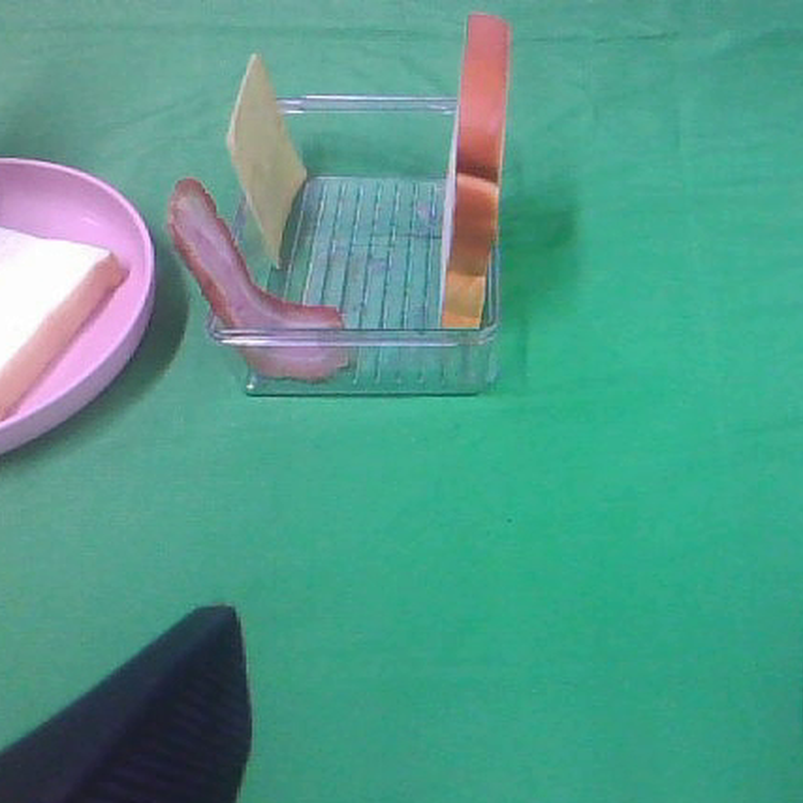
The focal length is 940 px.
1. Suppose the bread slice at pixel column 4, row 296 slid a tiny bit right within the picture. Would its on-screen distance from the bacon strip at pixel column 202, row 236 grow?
no
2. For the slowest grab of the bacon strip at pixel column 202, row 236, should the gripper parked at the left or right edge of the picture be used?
right
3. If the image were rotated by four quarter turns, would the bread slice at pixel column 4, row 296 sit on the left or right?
left
